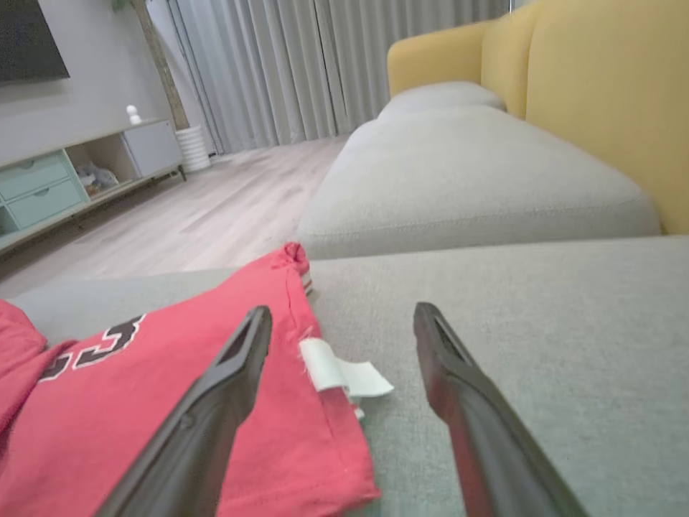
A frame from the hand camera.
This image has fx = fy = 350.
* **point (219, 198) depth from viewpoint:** 2.260 m.
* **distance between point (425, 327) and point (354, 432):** 0.089 m.
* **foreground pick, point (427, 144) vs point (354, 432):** Point (354, 432).
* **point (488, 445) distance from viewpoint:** 0.063 m.
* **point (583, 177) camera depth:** 0.565 m.
